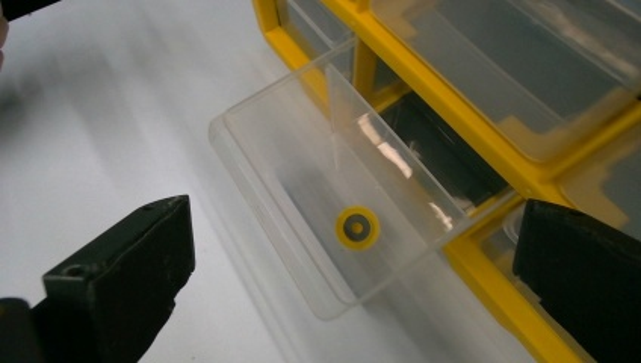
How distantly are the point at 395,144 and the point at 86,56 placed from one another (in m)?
0.348

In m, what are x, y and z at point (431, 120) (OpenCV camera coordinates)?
(0.086, -0.047, 0.253)

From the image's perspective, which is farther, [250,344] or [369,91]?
[369,91]

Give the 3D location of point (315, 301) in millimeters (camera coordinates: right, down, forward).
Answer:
(-2, 51, 140)

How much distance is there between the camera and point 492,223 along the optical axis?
0.195 metres

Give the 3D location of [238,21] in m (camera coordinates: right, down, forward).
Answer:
(-0.087, -0.169, 0.347)

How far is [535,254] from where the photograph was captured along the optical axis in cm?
7.9

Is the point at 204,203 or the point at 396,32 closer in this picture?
the point at 396,32

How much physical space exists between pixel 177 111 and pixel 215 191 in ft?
0.309

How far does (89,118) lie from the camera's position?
309 millimetres

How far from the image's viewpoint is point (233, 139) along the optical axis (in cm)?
17.0

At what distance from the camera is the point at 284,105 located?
0.195 metres

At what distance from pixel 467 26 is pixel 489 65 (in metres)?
0.017

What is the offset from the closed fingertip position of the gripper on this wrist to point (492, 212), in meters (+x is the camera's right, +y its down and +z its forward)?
(0.069, 0.008, 0.035)

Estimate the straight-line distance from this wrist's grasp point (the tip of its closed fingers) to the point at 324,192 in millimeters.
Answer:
151

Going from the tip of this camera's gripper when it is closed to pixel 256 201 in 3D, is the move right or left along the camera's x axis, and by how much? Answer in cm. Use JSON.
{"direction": "left", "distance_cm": 4.0}

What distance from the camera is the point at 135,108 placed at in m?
0.311

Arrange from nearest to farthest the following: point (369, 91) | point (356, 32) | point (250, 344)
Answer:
1. point (356, 32)
2. point (250, 344)
3. point (369, 91)

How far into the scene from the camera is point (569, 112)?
0.354ft

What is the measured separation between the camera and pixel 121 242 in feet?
0.212

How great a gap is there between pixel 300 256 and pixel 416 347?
12.8cm

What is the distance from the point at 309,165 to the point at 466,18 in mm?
171

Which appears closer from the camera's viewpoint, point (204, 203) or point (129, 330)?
point (129, 330)

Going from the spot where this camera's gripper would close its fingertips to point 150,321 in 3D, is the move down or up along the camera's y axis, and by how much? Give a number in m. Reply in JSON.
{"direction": "down", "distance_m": 0.023}

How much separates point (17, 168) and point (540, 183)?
1.296 ft

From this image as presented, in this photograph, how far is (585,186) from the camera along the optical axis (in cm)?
11.8

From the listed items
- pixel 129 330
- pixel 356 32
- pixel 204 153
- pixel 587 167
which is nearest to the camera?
pixel 129 330
